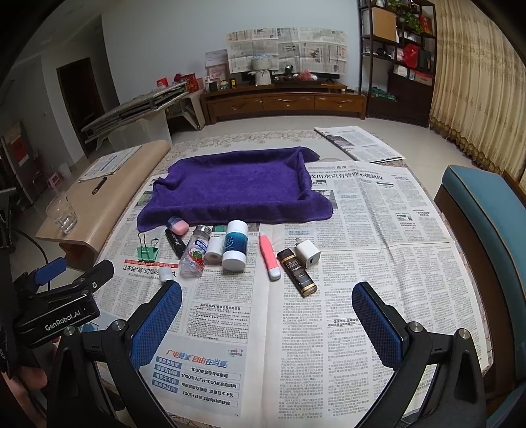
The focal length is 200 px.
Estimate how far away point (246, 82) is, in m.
1.843
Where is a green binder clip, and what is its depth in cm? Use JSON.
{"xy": [147, 253], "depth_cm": 33.2}
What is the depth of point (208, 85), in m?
1.801
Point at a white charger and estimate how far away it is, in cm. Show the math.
Pixel: (307, 253)
Endpoints: (297, 257), (314, 245)
Size in the image = √((314 − 297)² + (257 − 245)²) = 21 px
Real size ≈ 3.1 cm
Depth = focal length × real size / size in the image = 200 × 3.1 / 21 = 29.5 cm
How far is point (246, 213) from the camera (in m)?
0.354
